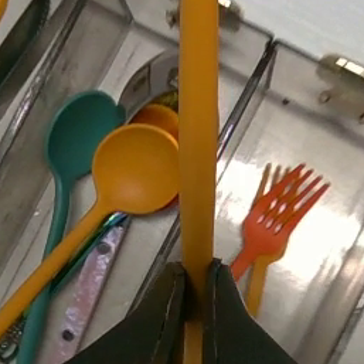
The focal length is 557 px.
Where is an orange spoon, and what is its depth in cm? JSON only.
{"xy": [131, 173], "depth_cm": 25.4}
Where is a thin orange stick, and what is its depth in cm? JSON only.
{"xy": [198, 67], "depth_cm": 11.4}
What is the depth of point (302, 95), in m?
0.269
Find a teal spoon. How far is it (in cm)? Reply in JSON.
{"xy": [74, 145], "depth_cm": 26.3}
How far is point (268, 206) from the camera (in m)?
0.267
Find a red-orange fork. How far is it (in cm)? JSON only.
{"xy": [264, 237], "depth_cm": 27.1}
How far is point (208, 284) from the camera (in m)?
0.127
